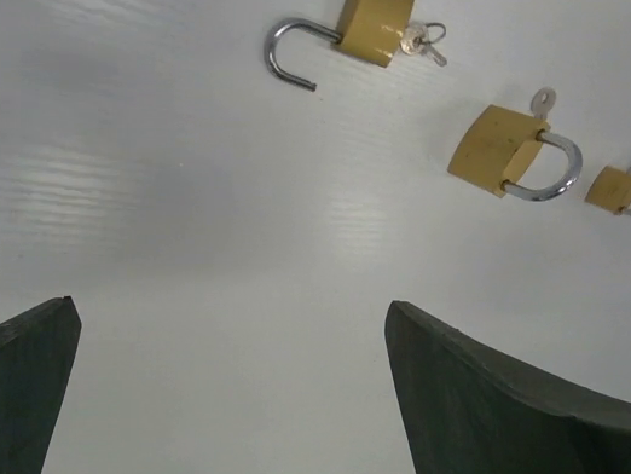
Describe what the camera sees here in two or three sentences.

Several brass-coloured padlocks with silver shackles lie on a smooth, pale grey surface, and some have keys beside or in them. One is partly cut off at the top and another at the right edge. Two dark gripper fingers reach in from the bottom of the view.

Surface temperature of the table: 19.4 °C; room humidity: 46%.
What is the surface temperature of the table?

19.4 °C

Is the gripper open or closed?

It is open

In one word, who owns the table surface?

Unknown

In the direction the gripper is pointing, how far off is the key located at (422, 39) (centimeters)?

18.2

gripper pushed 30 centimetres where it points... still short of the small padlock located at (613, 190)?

No

